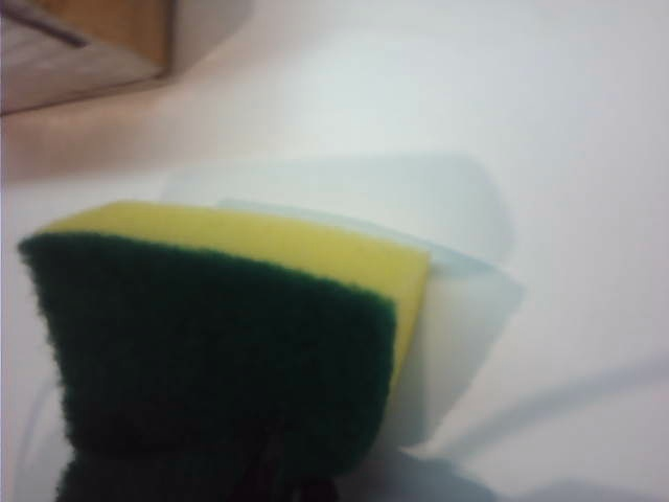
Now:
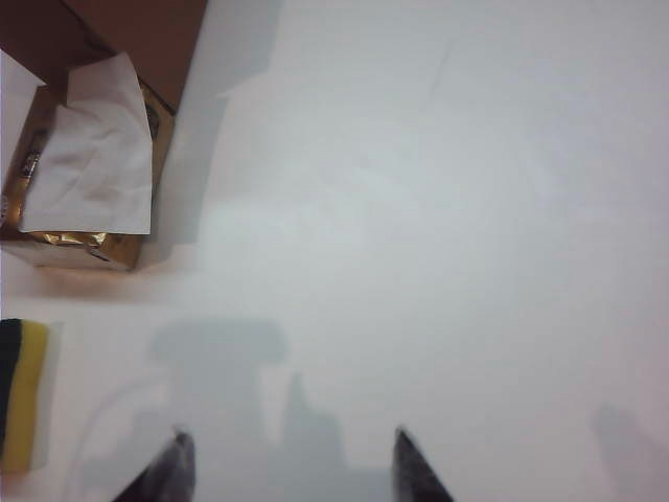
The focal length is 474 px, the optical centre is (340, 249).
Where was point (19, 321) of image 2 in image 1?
out of view
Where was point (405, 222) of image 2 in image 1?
out of view
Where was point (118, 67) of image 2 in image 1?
out of view
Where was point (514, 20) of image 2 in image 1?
out of view
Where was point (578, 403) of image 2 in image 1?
out of view
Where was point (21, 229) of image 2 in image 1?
out of view
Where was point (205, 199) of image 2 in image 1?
out of view
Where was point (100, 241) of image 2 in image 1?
out of view
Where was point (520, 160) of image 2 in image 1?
out of view
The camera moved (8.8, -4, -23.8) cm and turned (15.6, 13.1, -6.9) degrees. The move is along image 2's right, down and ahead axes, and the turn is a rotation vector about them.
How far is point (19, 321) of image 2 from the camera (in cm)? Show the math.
Same point in image 1: out of view, so can't triangulate
Depth ~ 34.4 cm
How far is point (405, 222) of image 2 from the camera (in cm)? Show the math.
Same point in image 1: out of view, so can't triangulate
Depth ~ 32.8 cm
